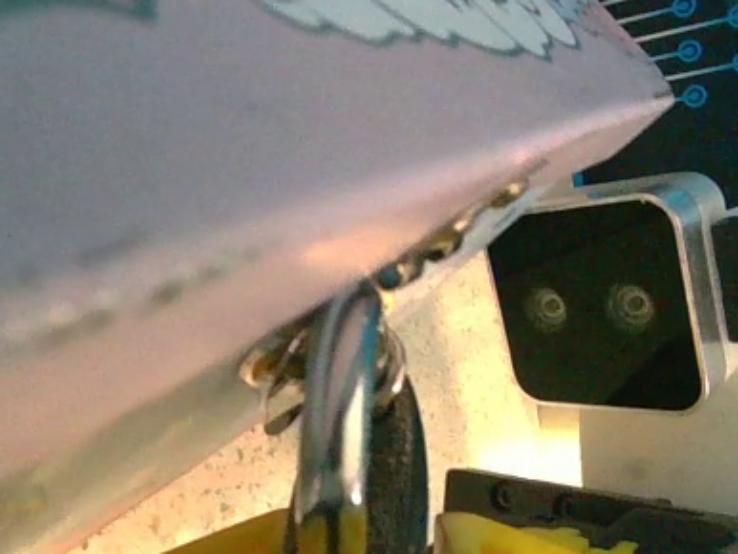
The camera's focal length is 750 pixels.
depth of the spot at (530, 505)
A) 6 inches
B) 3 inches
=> A) 6 inches
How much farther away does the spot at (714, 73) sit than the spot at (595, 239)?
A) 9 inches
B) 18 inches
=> B) 18 inches
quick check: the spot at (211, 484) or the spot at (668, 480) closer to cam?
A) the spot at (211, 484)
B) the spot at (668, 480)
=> B) the spot at (668, 480)
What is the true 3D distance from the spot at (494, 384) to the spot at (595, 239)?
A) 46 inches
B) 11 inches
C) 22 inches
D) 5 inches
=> B) 11 inches
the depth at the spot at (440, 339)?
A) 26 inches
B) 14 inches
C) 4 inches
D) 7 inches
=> B) 14 inches
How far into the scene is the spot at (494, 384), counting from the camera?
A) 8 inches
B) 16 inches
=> B) 16 inches
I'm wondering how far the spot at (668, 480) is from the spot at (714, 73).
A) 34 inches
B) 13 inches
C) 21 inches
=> C) 21 inches
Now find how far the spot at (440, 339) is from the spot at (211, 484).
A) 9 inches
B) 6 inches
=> B) 6 inches
